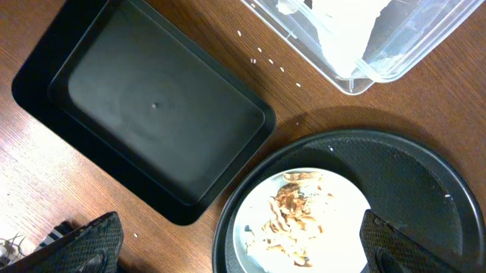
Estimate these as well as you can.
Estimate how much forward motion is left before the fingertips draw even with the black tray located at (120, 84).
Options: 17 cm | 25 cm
25 cm

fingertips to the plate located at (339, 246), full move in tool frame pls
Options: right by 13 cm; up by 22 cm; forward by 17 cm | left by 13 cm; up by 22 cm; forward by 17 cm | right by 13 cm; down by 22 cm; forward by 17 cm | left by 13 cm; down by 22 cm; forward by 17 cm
right by 13 cm; down by 22 cm; forward by 17 cm

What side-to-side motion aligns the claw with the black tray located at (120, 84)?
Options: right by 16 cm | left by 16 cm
left by 16 cm

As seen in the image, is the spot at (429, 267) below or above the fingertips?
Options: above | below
below

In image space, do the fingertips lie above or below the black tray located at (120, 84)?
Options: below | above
below

